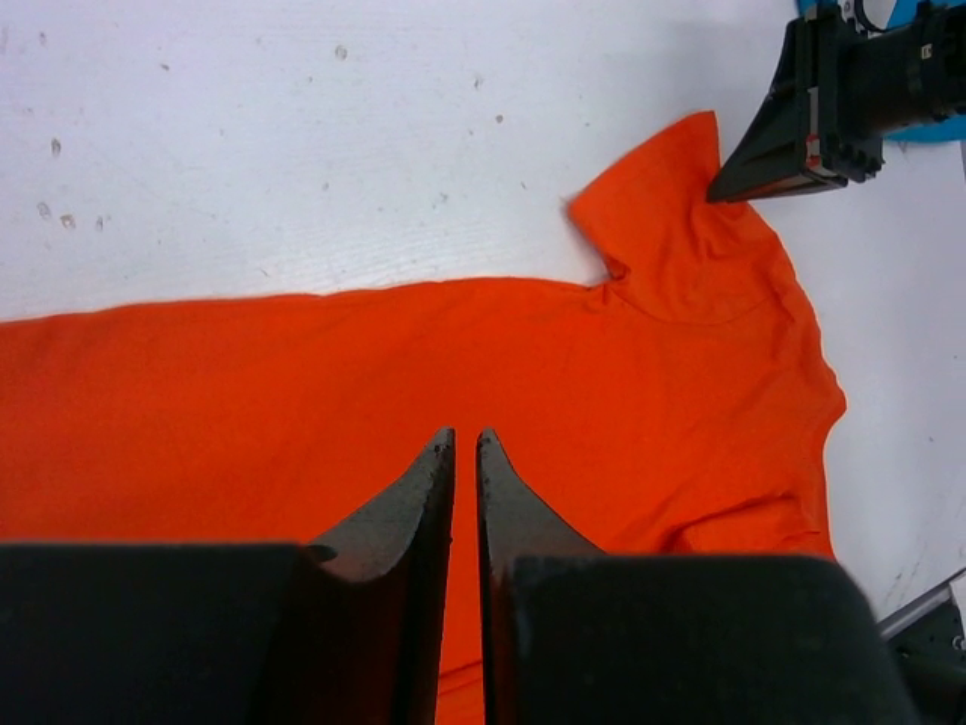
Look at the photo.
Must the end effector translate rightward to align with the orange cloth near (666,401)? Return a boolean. True
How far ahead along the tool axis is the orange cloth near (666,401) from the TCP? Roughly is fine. 20 cm
